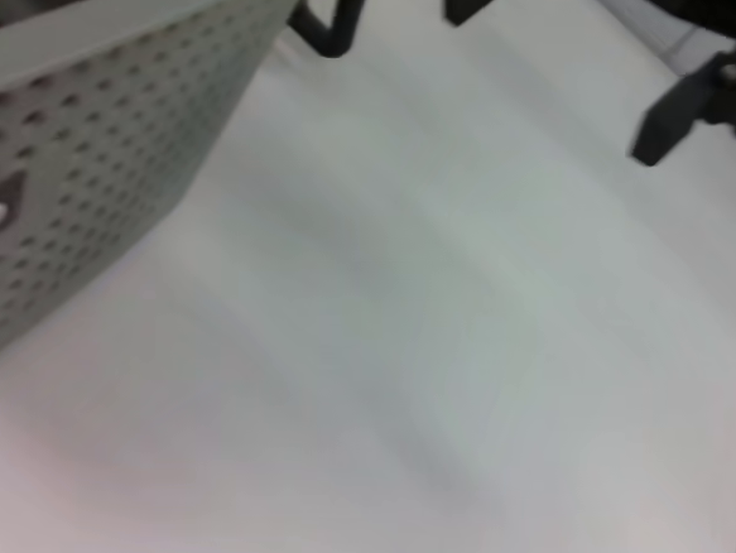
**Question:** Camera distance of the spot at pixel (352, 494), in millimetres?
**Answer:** That's 300 millimetres.

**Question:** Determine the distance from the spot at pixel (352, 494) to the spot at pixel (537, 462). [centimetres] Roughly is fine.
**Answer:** About 11 centimetres.

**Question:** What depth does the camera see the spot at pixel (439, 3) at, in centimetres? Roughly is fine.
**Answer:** It's roughly 57 centimetres from the lens.

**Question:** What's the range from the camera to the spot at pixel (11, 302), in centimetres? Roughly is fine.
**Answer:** It's roughly 22 centimetres from the lens.

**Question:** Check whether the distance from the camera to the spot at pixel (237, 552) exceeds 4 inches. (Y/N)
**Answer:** Y.

